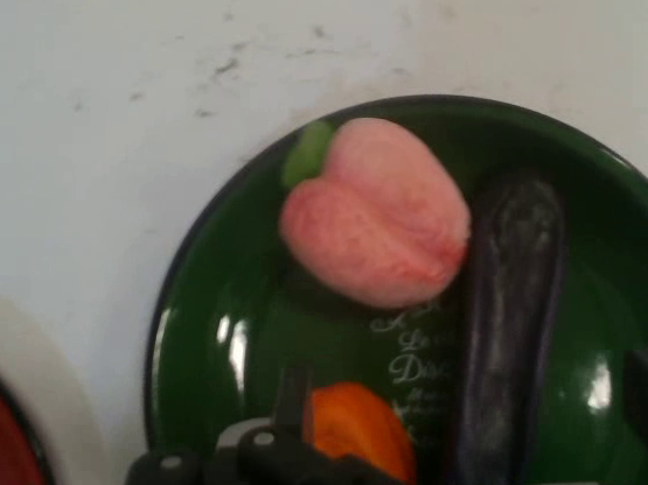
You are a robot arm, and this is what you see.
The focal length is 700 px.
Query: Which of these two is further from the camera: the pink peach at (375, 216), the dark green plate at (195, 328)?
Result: the dark green plate
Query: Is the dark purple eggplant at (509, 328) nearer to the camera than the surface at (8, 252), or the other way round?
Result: the dark purple eggplant at (509, 328)
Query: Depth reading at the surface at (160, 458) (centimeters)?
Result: 12 cm
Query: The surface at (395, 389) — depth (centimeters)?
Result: 30 cm
